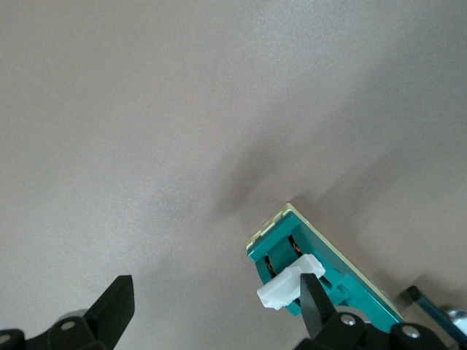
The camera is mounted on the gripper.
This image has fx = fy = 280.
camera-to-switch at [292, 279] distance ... 16 cm
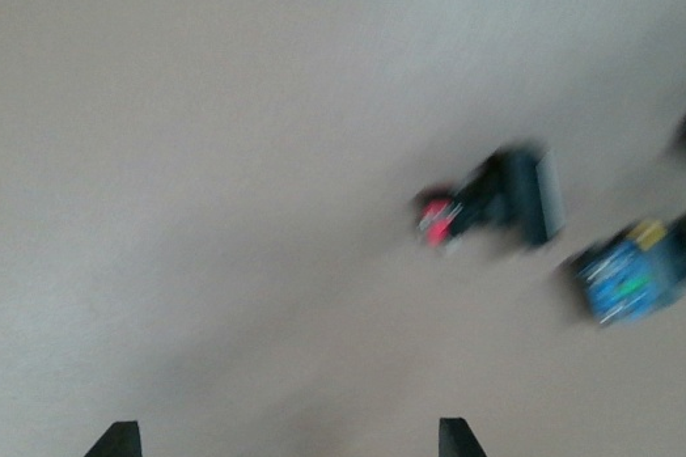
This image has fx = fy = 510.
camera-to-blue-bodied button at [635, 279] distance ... 25 cm
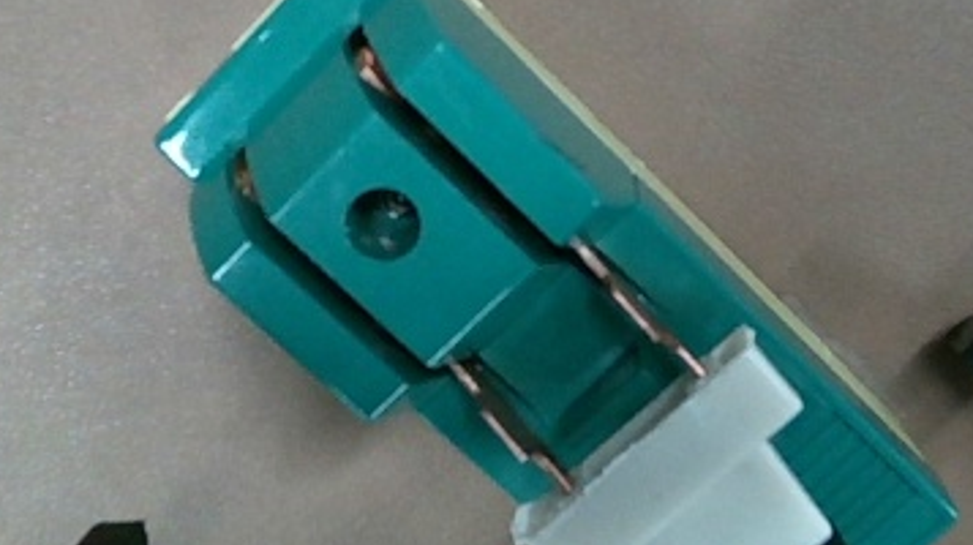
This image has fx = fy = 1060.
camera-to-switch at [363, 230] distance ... 12 cm
